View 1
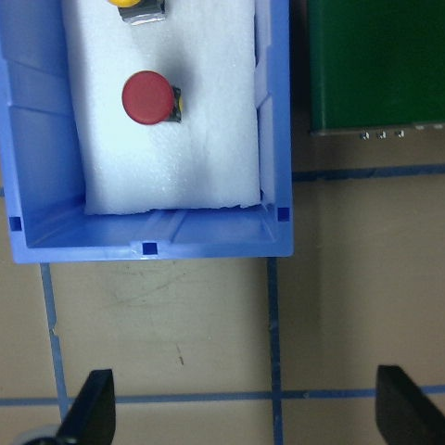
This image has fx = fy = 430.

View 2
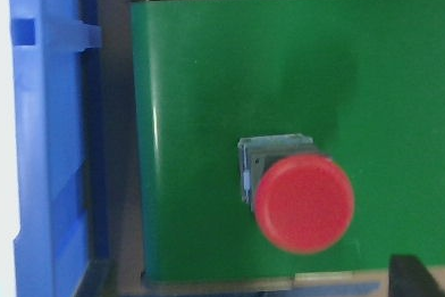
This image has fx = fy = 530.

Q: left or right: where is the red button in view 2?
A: Right
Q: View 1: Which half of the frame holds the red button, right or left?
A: Left
